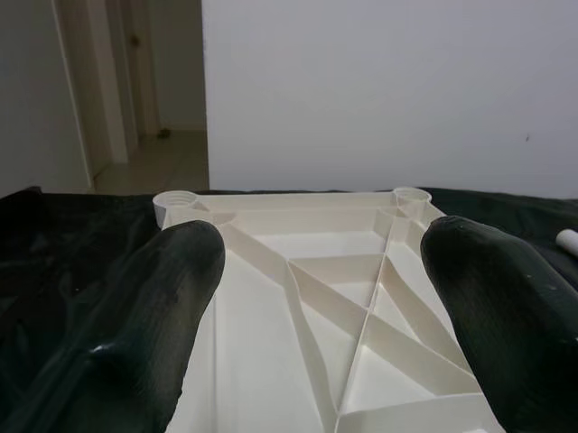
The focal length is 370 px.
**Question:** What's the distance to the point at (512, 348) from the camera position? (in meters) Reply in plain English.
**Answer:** The range from the camera to the point at (512, 348) is 0.065 meters.

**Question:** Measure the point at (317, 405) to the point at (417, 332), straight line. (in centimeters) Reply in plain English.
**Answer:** Measured in 3D, the distance from the point at (317, 405) to the point at (417, 332) is 10.9 centimeters.

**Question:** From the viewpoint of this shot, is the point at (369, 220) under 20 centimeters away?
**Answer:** No

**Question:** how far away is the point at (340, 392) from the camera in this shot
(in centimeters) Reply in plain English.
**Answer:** The depth of the point at (340, 392) is 22.9 centimeters.

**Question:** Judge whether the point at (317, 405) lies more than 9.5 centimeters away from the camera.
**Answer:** Yes

